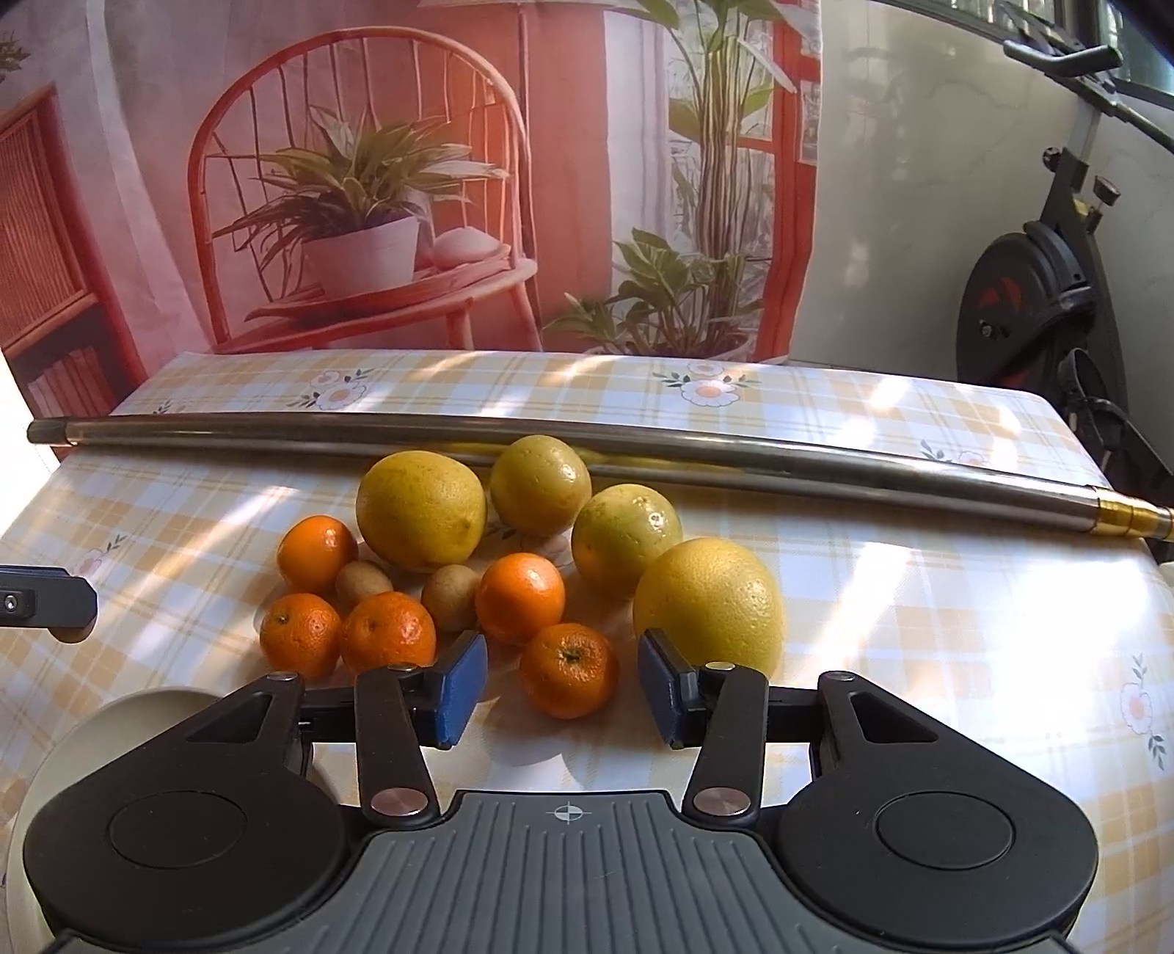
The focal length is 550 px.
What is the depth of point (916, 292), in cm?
108.3
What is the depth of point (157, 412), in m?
0.42
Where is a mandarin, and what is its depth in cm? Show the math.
Location: (569, 668)
Endpoints: (521, 681), (616, 660)
Apparent span = sqrt((616 - 521)**2 + (681 - 660)**2) = 97 px
Actual span ~ 3.6 cm
Depth = focal length * actual span / apparent span = 550 * 3.6 / 97 = 20.4 cm
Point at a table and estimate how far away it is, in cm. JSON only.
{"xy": [954, 624], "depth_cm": 20.6}
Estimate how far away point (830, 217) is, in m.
1.04
